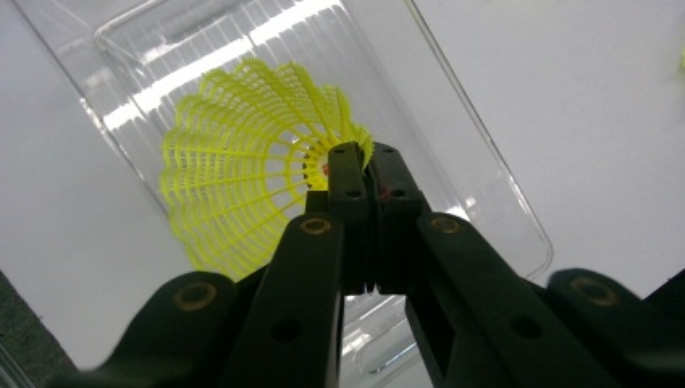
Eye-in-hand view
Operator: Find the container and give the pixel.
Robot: (475, 201)
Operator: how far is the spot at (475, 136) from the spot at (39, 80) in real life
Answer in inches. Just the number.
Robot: 11.4
